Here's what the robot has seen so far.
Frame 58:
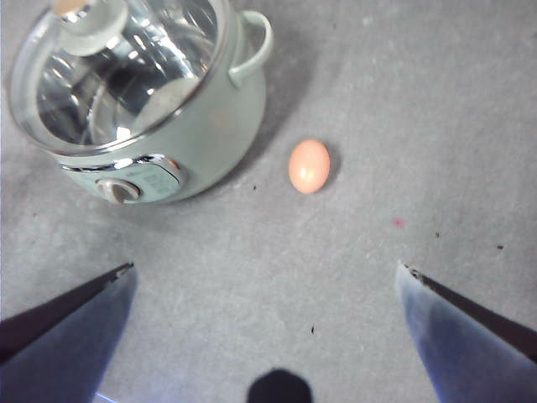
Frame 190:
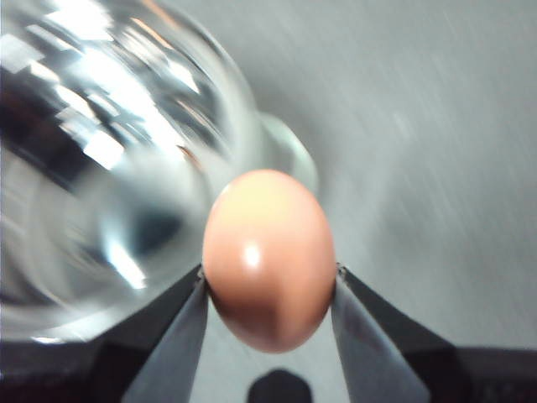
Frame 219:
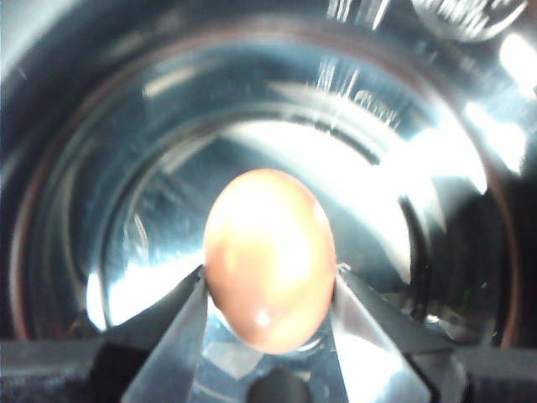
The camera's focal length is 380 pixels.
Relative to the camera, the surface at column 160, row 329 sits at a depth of four inches.
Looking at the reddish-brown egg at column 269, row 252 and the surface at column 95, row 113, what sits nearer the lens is the reddish-brown egg at column 269, row 252.
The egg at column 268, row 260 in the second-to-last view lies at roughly four inches from the camera.
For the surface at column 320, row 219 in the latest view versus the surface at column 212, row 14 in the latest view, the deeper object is the surface at column 212, row 14 in the latest view.
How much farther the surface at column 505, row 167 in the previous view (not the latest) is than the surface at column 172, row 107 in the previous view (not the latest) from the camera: two inches.
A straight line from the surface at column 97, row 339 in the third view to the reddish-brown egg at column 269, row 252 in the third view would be two inches long.
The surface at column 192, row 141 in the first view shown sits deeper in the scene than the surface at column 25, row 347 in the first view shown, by ten inches.
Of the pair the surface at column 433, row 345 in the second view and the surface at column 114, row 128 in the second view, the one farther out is the surface at column 114, row 128 in the second view.
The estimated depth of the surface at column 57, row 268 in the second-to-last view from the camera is eleven inches.
